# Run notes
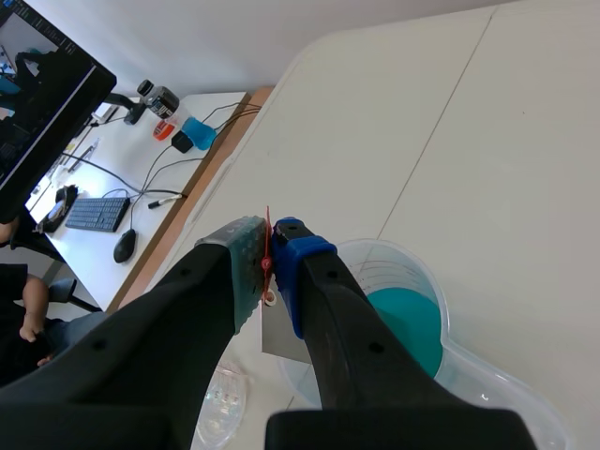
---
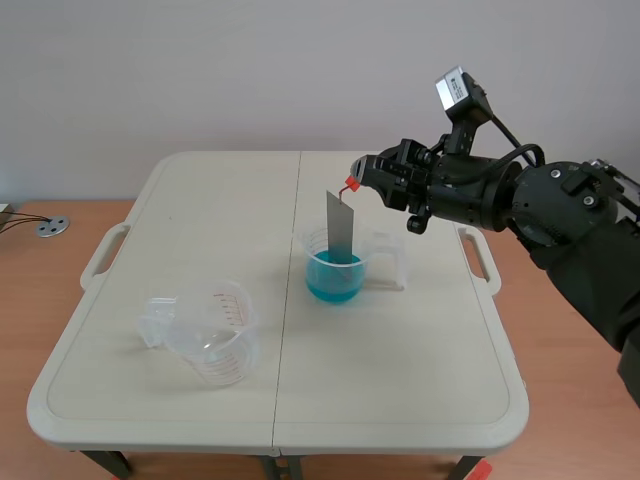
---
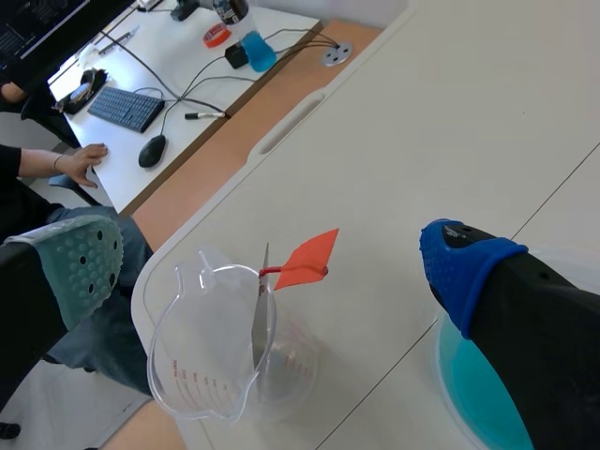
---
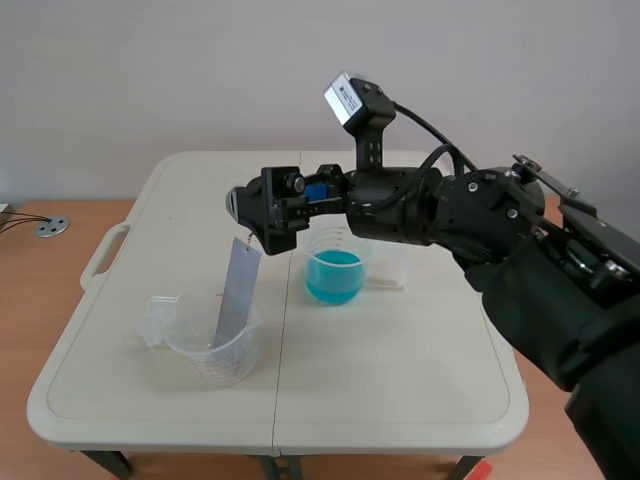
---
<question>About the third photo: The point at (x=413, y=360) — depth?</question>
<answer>The point at (x=413, y=360) lies at roughly 25.1 centimeters from the camera.</answer>
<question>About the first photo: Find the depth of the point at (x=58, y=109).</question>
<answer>The distance between the lens and the point at (x=58, y=109) is 116.5 centimeters.</answer>
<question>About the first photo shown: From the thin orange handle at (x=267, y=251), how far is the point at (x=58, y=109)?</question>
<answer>The 3D distance between the thin orange handle at (x=267, y=251) and the point at (x=58, y=109) comes to 135.2 centimeters.</answer>
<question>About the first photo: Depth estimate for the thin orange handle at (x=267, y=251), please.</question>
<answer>The thin orange handle at (x=267, y=251) sits 12.8 centimeters from the camera.</answer>
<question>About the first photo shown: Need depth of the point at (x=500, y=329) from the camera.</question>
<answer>Judging by eye, the point at (x=500, y=329) is 22.8 centimeters from the camera.</answer>
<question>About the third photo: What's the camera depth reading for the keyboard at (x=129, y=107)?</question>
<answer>Relative to the camera, the keyboard at (x=129, y=107) sits at a depth of 110.9 centimeters.</answer>
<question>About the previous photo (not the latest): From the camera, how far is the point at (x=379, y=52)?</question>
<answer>The distance between the camera and the point at (x=379, y=52) comes out to 42.7 centimeters.</answer>
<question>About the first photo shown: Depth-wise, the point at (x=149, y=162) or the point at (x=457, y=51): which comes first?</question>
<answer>Comparing the point at (x=149, y=162) with the point at (x=457, y=51), the nearer to the camera is the point at (x=457, y=51).</answer>
